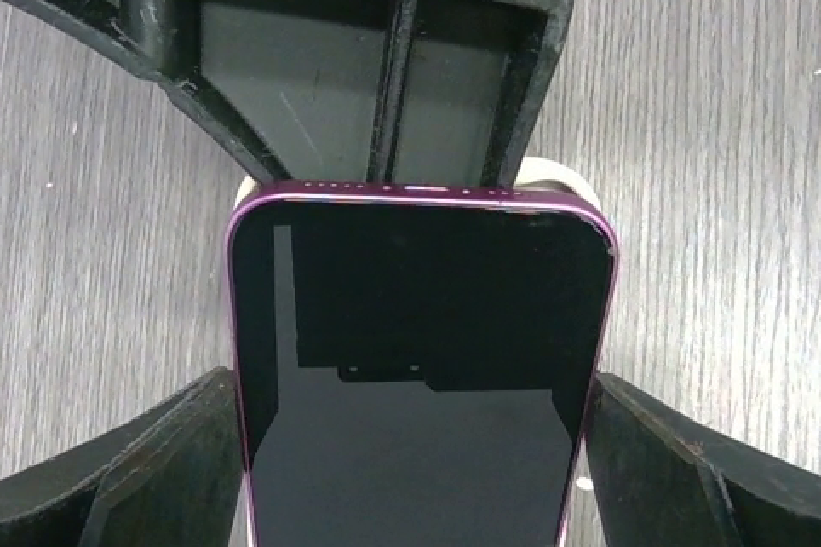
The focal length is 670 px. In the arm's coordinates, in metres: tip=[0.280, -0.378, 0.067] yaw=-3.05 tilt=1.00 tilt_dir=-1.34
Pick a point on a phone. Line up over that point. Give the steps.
Phone: at (413, 455)
Where the gripper would land: (417, 387)
Error right in the picture ≈ 0.001 m
Error up in the picture ≈ -0.014 m
Picture right, in the arm's axes = (cos(yaw), sin(yaw)) = (cos(-3.05), sin(-3.05)) = (-0.996, -0.091)
Picture up, in the arm's axes = (-sin(yaw), cos(yaw)) = (0.091, -0.996)
Move = error right * picture right + error up * picture up = 0.001 * (-0.996, -0.091) + (-0.014) * (0.091, -0.996) = (-0.002, 0.014) m
Goal = tip + move = (0.280, -0.378) + (-0.002, 0.014) = (0.278, -0.364) m
Distance to move = sqrt((-0.002)^2 + 0.014^2) = 0.014 m
Lined up before moving (within 0.02 m)? 0.014 < 0.02, so yes
